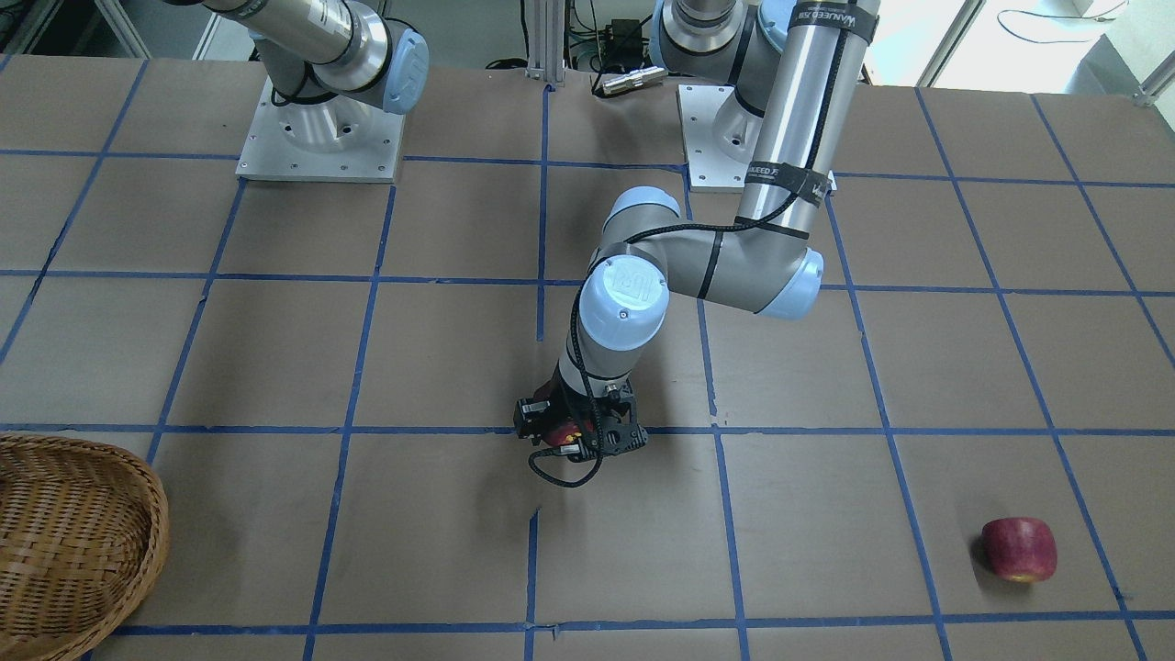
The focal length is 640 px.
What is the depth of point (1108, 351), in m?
0.95
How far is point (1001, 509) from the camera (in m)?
0.83
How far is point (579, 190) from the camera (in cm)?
107.1
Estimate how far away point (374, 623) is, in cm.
72.8
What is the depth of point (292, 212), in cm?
101.5
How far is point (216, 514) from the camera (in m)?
0.78
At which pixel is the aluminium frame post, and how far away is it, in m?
(545, 17), 1.086 m
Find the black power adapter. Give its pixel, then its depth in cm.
(622, 43), 223.2 cm
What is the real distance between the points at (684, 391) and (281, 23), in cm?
65.9
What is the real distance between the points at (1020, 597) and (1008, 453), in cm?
18.9
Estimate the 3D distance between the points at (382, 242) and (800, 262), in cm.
65.0
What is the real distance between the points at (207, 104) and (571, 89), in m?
0.64
